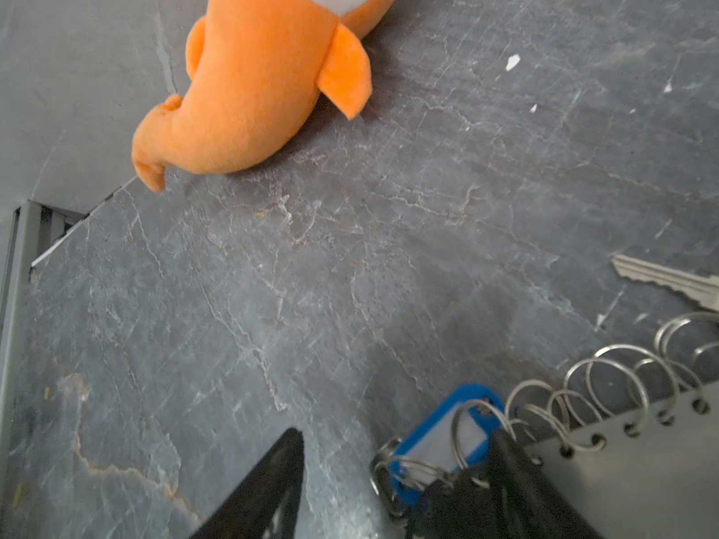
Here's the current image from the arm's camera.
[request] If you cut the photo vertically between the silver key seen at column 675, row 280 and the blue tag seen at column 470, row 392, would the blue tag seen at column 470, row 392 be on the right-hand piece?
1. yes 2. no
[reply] 2.
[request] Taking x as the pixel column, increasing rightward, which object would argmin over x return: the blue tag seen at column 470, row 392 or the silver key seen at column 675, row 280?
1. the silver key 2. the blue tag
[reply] 2.
